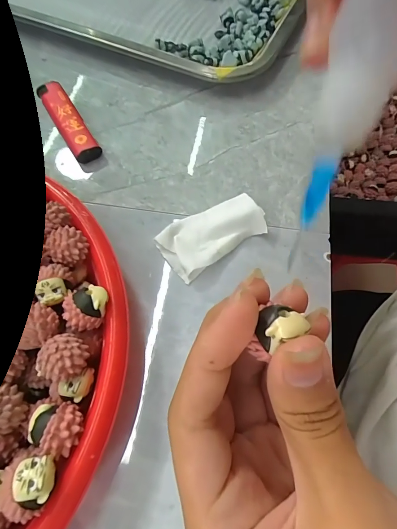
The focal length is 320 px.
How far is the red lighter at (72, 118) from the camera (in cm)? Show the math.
Edges: (44, 84), (93, 161)
Real size ≈ 6.5 cm
Apparent size = sqrt((93 - 44)^2 + (161 - 84)^2) = 91 px
Distance from the camera = focal length * real size / apparent size = 320 * 6.5 / 91 = 22.9 cm
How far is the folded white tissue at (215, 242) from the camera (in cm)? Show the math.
Edges: (167, 262), (257, 204)
Real size ≈ 6.4 cm
Apparent size = sqrt((257 - 167)^2 + (262 - 204)^2) = 107 px
Distance from the camera = focal length * real size / apparent size = 320 * 6.4 / 107 = 19.1 cm
